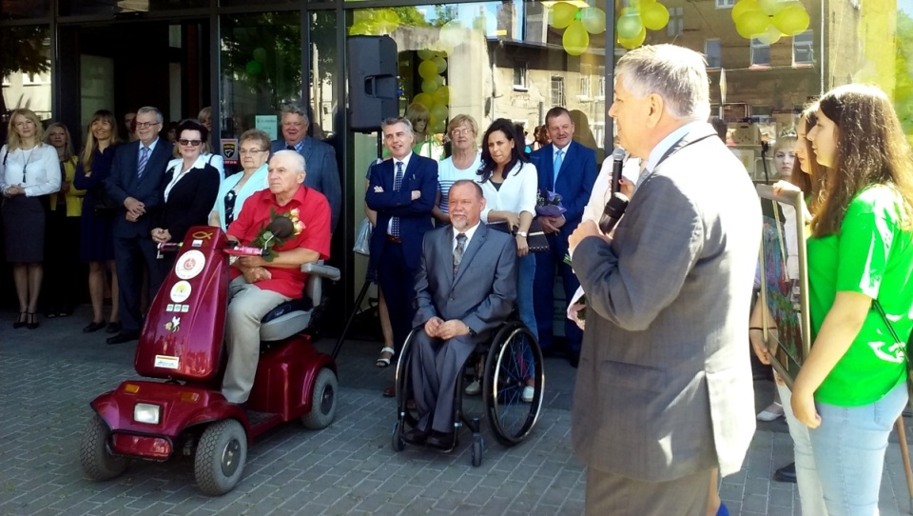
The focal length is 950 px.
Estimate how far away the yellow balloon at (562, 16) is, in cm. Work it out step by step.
Endpoints: (550, 13), (577, 12)
True span: about 21.5 cm
Apparent span = sqrt((577 - 550)^2 + (13 - 12)^2) = 27 px
Distance from the camera = focal length * true span / apparent span = 950 * 21.5 / 27 = 756.5 cm
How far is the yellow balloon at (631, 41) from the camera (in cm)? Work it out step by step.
Endpoints: (617, 43), (646, 32)
True span: about 24.1 cm
Apparent span = sqrt((646 - 617)^2 + (43 - 32)^2) = 31 px
Distance from the camera = focal length * true span / apparent span = 950 * 24.1 / 31 = 738.5 cm
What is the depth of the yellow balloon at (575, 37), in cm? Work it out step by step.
Endpoints: (575, 19), (575, 56)
True span: about 29.5 cm
Apparent span = 56 - 19 = 37 px
Distance from the camera = focal length * true span / apparent span = 950 * 29.5 / 37 = 757.4 cm
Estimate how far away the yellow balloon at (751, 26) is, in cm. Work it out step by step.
Endpoints: (735, 24), (771, 23)
True span: about 27.5 cm
Apparent span = sqrt((771 - 735)^2 + (24 - 23)^2) = 36 px
Distance from the camera = focal length * true span / apparent span = 950 * 27.5 / 36 = 725.7 cm
